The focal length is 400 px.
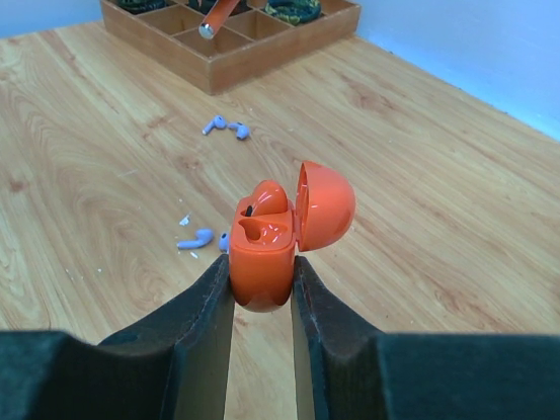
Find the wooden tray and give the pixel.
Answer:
(232, 50)

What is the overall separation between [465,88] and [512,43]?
94 millimetres

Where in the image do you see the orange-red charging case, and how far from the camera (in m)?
(260, 245), 0.115 m

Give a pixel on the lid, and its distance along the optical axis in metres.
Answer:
(325, 204), 0.113 metres

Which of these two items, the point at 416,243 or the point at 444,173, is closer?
the point at 416,243

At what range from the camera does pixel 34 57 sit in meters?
0.56

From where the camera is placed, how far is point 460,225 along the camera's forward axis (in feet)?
1.32

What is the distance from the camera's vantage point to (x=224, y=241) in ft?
1.14

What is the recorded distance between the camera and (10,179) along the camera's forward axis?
0.39m

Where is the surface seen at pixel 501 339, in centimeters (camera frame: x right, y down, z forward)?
(2.0, 1.2, 3.5)

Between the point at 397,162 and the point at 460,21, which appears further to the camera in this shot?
the point at 460,21

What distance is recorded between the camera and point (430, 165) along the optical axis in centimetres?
46.9

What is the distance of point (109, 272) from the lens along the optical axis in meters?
0.33

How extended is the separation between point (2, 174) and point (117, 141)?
118 mm

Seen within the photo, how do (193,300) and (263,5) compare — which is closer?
(193,300)

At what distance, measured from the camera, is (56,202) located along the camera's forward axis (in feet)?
1.24

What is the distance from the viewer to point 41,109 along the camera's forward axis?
1.569ft

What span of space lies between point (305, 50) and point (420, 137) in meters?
0.25

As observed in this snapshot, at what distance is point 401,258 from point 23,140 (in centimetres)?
42.4

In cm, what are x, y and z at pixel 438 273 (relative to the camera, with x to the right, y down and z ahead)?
(14.6, 5.8, 35.8)
